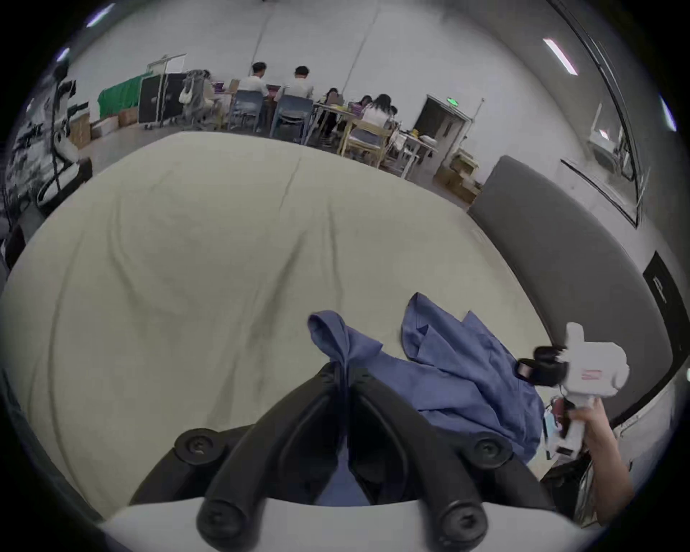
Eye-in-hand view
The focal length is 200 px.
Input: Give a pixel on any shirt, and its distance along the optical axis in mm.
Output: x=448, y=373, 292 mm
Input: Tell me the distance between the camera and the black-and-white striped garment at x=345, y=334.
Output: I'd need a view that shows the black-and-white striped garment, and this one doesn't.
